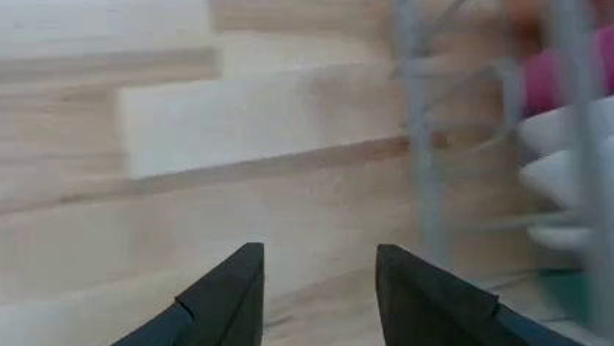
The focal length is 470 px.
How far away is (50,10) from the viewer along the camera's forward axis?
21.4 cm

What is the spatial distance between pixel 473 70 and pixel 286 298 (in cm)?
17.5

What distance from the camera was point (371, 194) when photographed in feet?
0.841

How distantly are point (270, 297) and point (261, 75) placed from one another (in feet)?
0.370

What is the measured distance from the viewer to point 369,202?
0.838 ft

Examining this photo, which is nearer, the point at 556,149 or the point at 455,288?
the point at 455,288

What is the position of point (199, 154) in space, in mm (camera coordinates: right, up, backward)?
(-53, 9, -227)

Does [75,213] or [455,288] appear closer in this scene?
[455,288]

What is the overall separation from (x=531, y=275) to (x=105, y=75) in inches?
10.18

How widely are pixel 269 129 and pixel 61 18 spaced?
0.366 feet

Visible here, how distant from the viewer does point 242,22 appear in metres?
0.247

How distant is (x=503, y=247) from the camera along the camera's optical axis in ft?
0.922

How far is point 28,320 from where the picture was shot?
190 mm

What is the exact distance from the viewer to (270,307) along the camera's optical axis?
0.227 meters

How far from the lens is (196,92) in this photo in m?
0.232

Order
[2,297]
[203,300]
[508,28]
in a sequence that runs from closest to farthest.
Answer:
[203,300], [2,297], [508,28]

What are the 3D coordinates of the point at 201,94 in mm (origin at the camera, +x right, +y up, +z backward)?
(-53, 39, -233)

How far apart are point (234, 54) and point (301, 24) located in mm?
43

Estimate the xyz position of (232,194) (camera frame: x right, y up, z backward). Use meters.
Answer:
(-0.037, -0.011, -0.230)

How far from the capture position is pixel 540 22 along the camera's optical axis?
0.960 feet

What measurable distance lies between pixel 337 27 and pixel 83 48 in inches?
5.27

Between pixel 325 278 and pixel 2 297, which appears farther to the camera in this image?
pixel 325 278

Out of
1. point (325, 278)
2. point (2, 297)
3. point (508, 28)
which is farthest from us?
point (508, 28)
